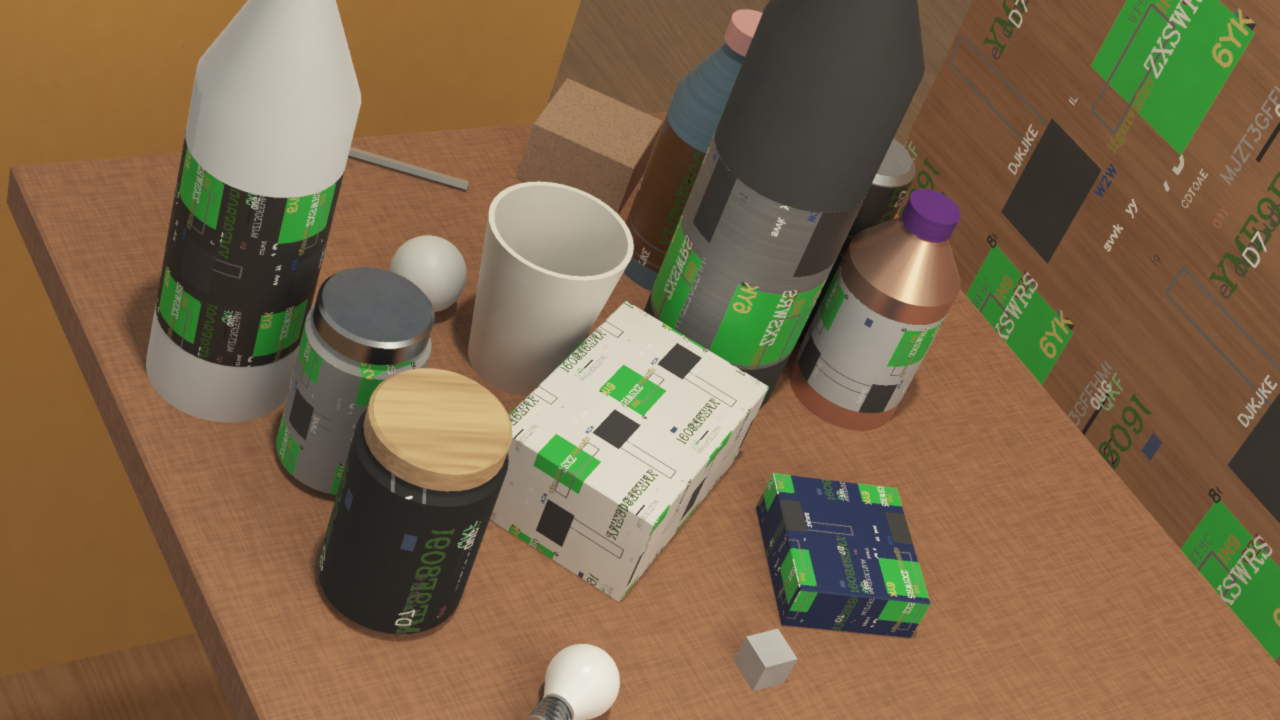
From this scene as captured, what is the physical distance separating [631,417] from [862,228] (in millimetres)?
206

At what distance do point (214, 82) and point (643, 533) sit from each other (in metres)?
0.29

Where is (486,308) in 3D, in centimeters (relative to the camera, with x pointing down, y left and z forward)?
(-2.8, 8.3, 101.4)

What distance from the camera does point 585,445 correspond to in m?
0.94

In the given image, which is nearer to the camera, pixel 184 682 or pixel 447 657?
pixel 447 657

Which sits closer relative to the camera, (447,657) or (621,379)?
(447,657)

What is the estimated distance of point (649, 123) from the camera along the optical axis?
1198mm

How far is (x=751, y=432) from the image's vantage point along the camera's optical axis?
1080 mm

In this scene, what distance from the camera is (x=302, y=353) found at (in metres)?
0.91

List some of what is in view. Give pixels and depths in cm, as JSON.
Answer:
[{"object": "jar", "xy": [347, 366], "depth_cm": 88.9}, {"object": "box", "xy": [590, 144], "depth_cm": 116.2}]

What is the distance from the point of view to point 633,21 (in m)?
3.15

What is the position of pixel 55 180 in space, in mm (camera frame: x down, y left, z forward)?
(-101, 328, 1060)

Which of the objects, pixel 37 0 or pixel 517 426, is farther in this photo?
pixel 37 0

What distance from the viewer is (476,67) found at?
63.20 inches

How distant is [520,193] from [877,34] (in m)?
0.22

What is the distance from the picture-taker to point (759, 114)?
3.145 ft

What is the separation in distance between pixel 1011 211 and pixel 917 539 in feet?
1.35

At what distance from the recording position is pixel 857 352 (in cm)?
107.1
